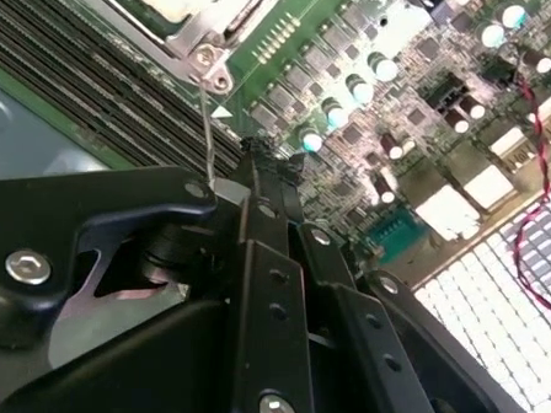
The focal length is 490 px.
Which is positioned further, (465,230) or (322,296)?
(465,230)

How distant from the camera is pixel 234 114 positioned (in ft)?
0.684

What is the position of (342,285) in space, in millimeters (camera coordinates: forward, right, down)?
(106, 14, 17)

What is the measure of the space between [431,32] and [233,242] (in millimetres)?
138

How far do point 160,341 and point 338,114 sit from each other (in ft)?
0.489

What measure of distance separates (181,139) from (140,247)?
0.113 m

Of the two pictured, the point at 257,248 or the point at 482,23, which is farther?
the point at 482,23

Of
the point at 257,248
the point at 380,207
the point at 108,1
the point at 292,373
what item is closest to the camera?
the point at 292,373

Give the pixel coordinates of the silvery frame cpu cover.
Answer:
(194, 33)

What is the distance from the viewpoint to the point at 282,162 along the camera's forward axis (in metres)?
0.161

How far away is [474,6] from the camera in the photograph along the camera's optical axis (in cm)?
19.3

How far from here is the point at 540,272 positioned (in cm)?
17.9

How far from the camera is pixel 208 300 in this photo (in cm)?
8.8

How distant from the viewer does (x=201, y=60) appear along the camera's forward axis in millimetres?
190

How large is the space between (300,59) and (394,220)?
0.293 ft

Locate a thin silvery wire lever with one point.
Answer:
(207,125)

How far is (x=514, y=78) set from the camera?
0.191 m

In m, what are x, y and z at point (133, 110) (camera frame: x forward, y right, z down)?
(0.202, -0.060, -0.041)

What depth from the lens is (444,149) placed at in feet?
0.736
